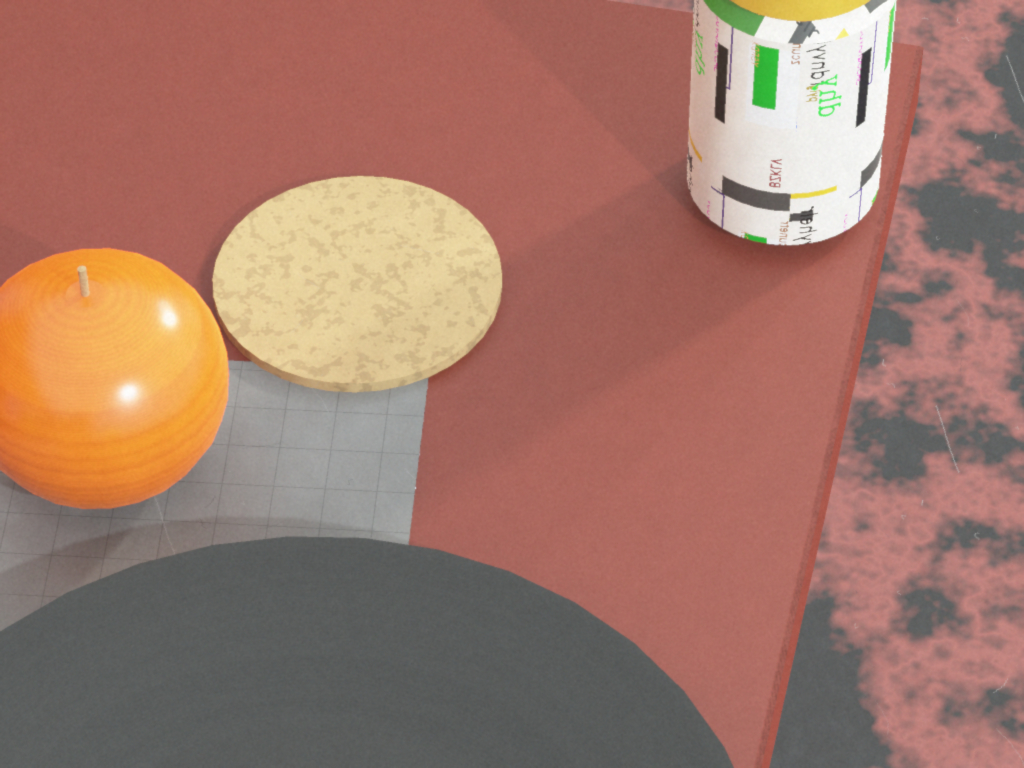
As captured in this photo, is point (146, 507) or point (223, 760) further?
point (146, 507)

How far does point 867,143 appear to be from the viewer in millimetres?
1113

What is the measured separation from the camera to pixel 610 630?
1.003 m

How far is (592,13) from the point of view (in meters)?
1.214

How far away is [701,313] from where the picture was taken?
44.04 inches

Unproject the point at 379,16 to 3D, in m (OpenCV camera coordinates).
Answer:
(-0.045, -0.124, 1.214)

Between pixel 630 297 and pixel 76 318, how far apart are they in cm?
19.1

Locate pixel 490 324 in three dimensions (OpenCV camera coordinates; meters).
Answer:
(-0.007, -0.018, 1.115)

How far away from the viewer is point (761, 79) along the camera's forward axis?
1081mm

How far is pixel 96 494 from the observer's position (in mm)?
1034

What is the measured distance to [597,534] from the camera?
105.8cm

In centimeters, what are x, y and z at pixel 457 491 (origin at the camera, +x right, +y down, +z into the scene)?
(-1.6, 3.2, 107.0)

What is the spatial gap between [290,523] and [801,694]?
84.7cm

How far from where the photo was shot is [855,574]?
192.6cm

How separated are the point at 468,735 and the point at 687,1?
1.290m

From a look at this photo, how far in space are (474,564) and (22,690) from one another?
13.2 centimetres

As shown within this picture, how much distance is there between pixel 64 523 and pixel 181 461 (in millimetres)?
48

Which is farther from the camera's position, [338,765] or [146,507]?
[146,507]

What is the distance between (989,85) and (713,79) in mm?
1117

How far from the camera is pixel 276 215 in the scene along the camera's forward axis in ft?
3.748
